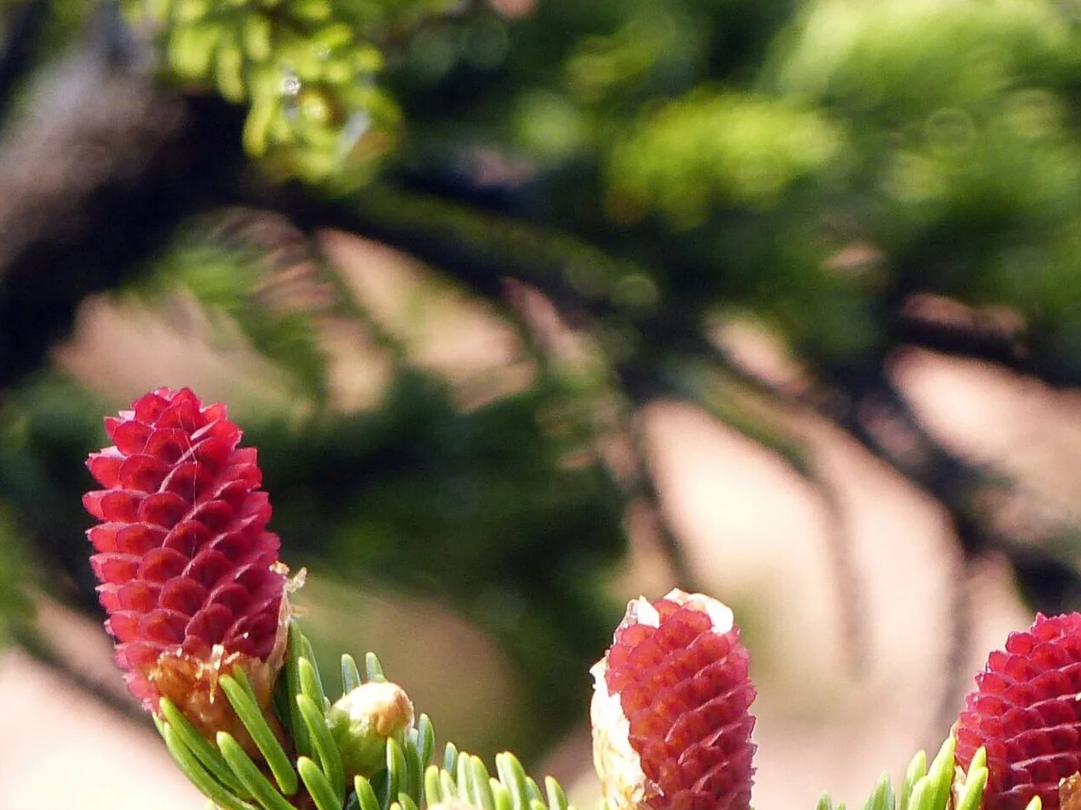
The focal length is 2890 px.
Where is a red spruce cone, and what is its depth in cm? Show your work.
Location: (185, 555)
Opposite edges: (159, 391), (213, 729)
Size in pixels = sqrt((213 - 159)**2 + (729 - 391)**2) = 342 px
Physical size ~ 2.2 cm
Distance = focal length * physical size / size in pixels = 2890 * 2.2 / 342 = 18.6 cm
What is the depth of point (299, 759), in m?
0.19
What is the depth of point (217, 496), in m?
0.18
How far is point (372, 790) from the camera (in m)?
0.19
